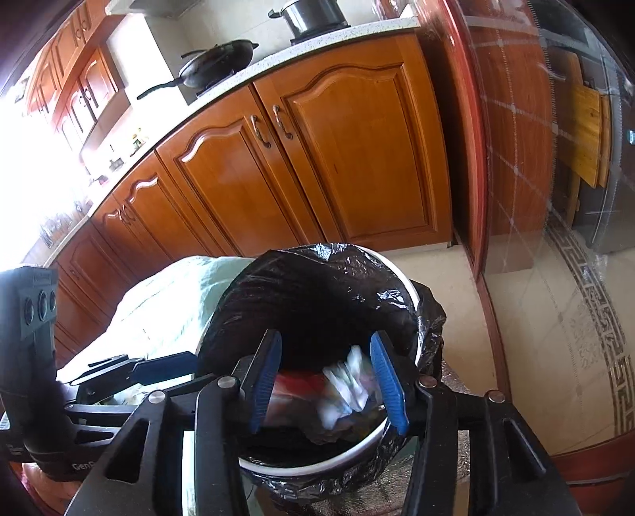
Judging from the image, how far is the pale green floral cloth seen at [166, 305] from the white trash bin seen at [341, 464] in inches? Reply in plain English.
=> 14.4 inches or so.
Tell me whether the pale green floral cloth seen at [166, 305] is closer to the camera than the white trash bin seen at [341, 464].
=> No.
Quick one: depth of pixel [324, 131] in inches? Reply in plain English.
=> About 23.4 inches.
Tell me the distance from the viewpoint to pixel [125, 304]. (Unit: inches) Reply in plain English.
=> About 23.1 inches.
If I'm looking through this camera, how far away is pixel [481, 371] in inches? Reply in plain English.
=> About 20.3 inches.
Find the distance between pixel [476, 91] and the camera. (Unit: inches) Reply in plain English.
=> It's roughly 12.2 inches from the lens.
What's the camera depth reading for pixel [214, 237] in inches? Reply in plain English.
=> I'd estimate 37.6 inches.
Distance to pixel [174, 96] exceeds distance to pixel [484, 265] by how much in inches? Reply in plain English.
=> Around 5.4 inches deeper.
